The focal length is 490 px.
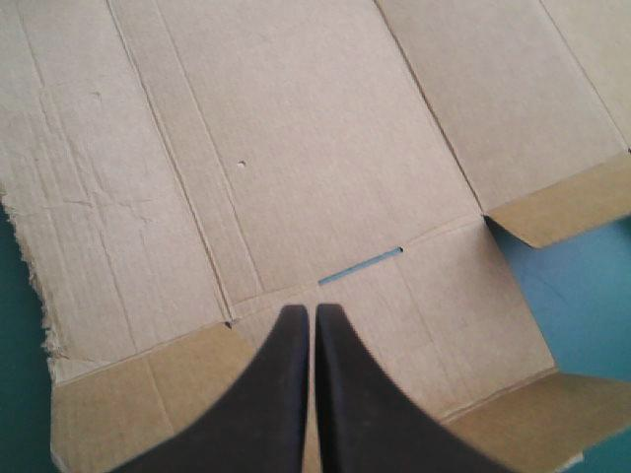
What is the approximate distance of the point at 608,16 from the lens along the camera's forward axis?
0.361 m

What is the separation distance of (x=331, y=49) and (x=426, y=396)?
23.9 cm

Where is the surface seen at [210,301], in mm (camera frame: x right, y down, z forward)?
(-62, 55, 300)

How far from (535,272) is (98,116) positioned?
0.997ft

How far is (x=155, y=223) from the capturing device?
31.1 centimetres

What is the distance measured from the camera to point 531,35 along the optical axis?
35.6cm

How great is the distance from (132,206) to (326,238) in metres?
0.126

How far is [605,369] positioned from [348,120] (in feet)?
0.739

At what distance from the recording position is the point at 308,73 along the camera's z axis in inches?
13.46

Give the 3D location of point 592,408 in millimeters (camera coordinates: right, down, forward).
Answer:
(133, 93, 234)

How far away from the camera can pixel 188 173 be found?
32.0 centimetres

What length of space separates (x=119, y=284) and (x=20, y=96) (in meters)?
0.146

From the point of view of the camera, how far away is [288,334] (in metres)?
0.098

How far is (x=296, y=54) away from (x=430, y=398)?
0.243 meters

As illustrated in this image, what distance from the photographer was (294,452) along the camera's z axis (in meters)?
0.063

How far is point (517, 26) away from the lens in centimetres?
35.7

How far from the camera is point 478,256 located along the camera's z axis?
1.036ft

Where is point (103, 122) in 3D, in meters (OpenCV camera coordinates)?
(-0.138, -0.060, 0.326)
